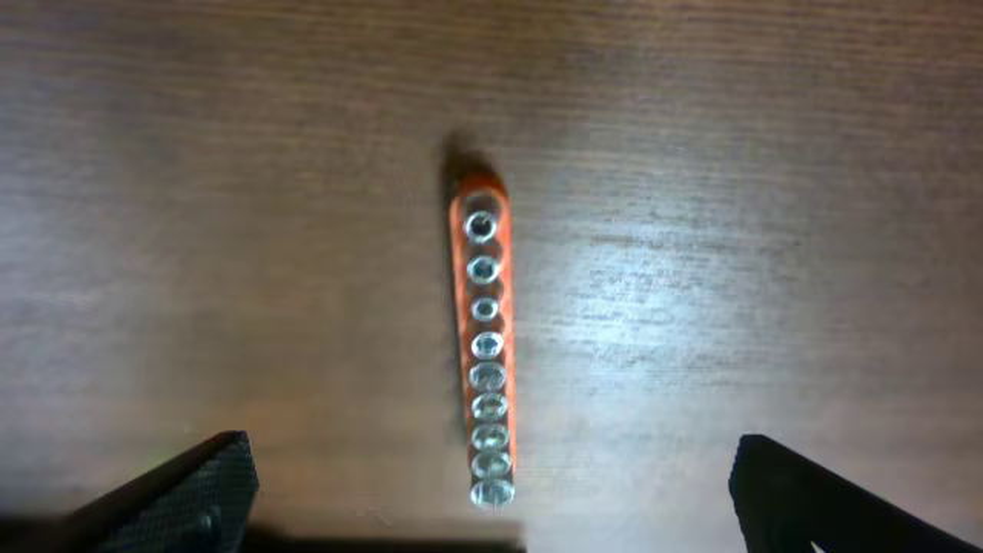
The arm's lateral step to align the jaws with the orange socket rail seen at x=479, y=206 is 0.002 m to the left.
Along the tool axis, the orange socket rail sits beyond the tool tip by 0.056 m.
